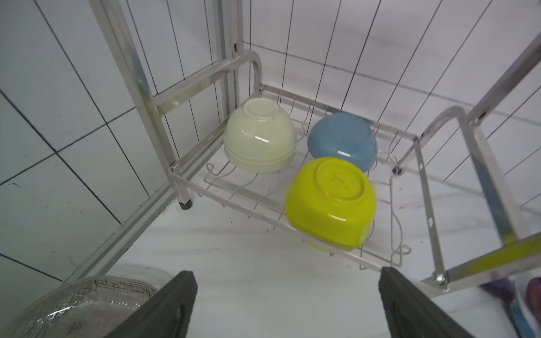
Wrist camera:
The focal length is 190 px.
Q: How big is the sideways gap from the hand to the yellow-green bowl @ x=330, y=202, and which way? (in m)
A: Probably 0.056 metres to the right.
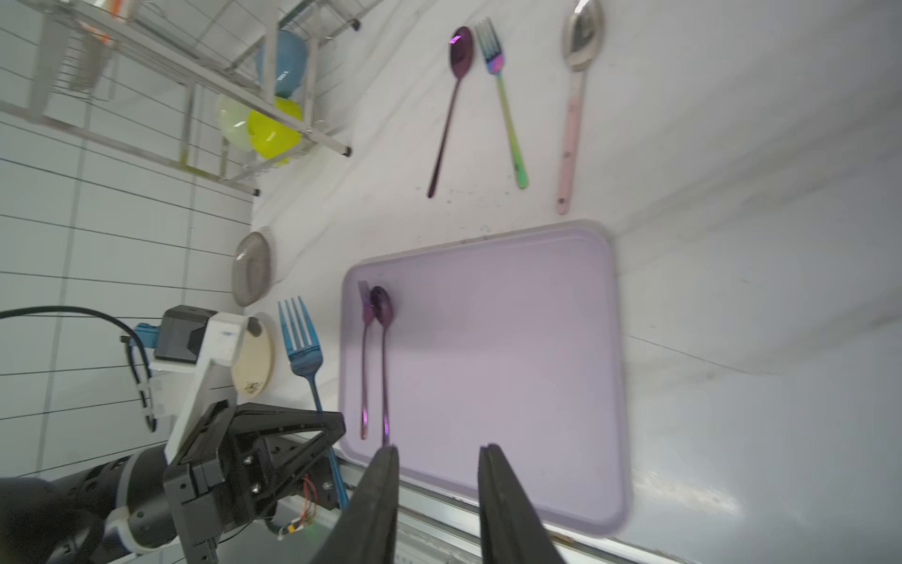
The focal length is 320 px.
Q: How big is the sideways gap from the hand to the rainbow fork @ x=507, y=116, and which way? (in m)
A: Probably 0.077 metres to the right.
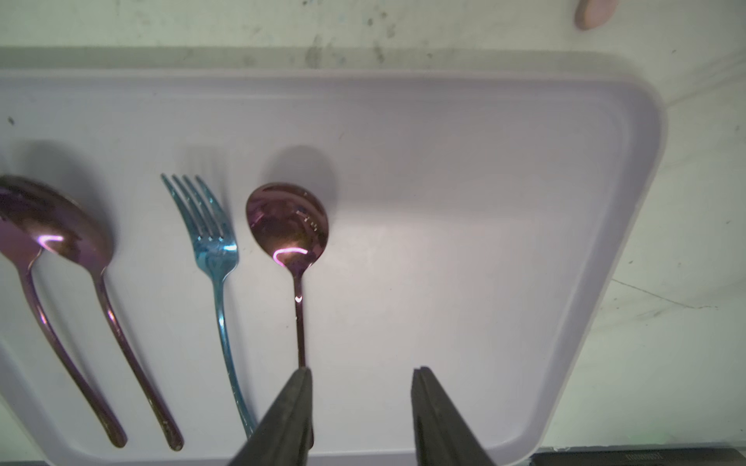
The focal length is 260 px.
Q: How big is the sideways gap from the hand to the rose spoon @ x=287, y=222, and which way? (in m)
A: Probably 0.041 metres to the left.
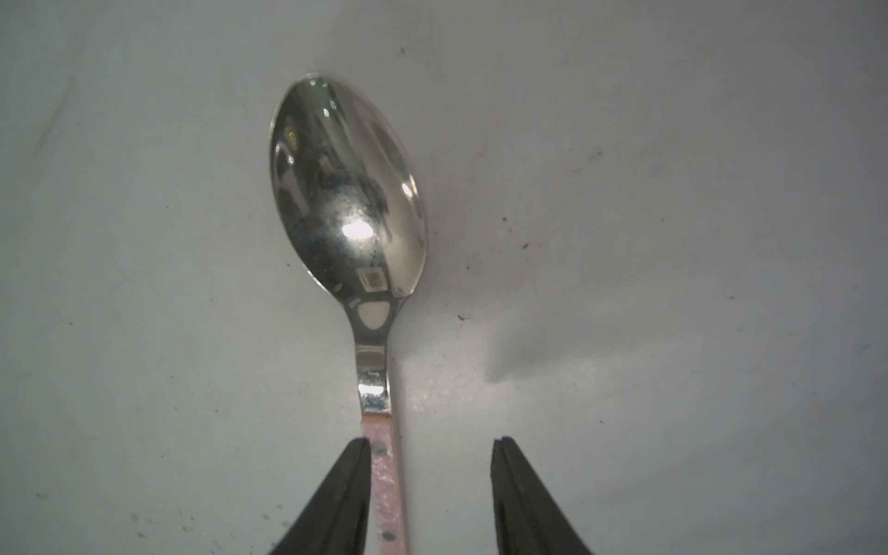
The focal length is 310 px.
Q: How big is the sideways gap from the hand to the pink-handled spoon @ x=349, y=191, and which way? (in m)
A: Probably 0.023 metres to the left.
